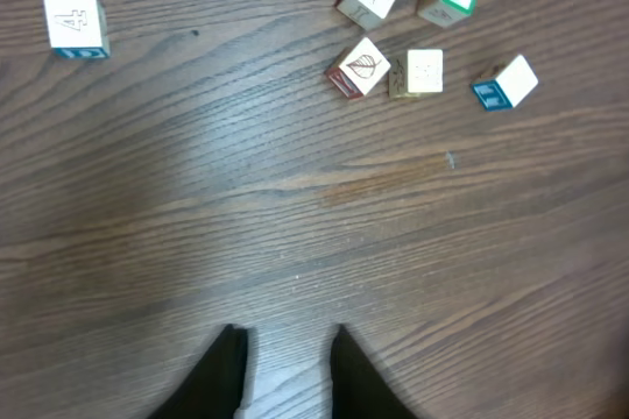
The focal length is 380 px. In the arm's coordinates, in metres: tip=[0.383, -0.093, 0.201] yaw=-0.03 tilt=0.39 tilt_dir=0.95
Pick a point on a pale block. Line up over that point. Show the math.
Pale block: at (77, 19)
Going straight down, the gripper lands at: (215, 219)
Error right in the picture ≈ -0.085 m
Error up in the picture ≈ 0.131 m
Picture right, in the arm's axes = (cos(yaw), sin(yaw)) = (cos(-0.03), sin(-0.03)) = (1.000, -0.030)
Picture up, in the arm's axes = (-sin(yaw), cos(yaw)) = (0.030, 1.000)
Move = error right × picture right + error up × picture up = -0.085 × (1.000, -0.030) + 0.131 × (0.030, 1.000) = (-0.081, 0.134) m
Target = tip + move = (0.383, -0.093) + (-0.081, 0.134) = (0.302, 0.041) m
Length of the move = √((-0.081)² + 0.134²) = 0.157 m
Lined up to begin with (within 0.02 m)? 0.157 ≥ 0.02, so no
